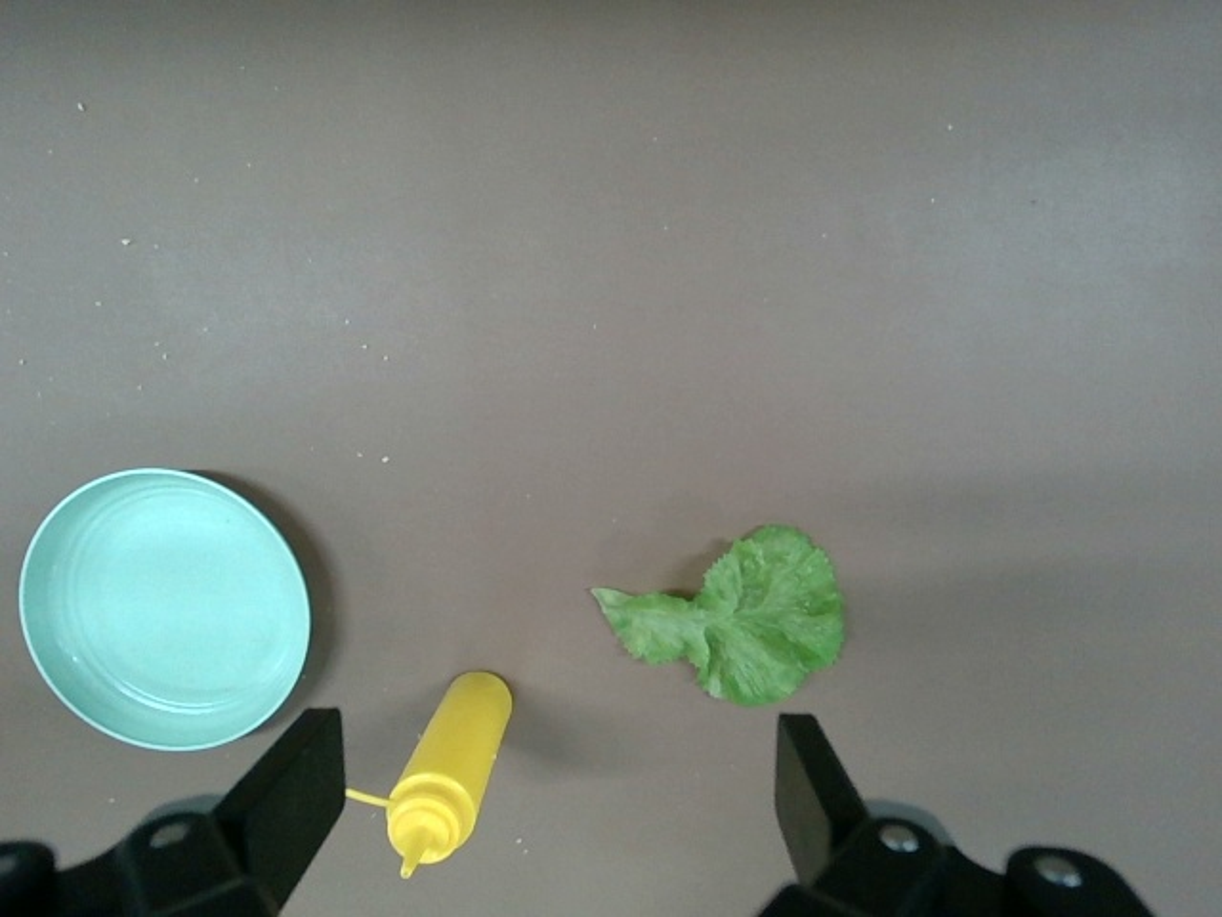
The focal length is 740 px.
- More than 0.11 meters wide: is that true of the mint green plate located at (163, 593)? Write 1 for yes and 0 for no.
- 1
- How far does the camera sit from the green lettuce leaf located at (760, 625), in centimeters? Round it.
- 51 centimeters
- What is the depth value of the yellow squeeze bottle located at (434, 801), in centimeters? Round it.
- 38 centimeters
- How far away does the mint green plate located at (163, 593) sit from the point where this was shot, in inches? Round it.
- 20 inches
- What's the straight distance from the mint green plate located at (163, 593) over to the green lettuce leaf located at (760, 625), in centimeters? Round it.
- 42 centimeters
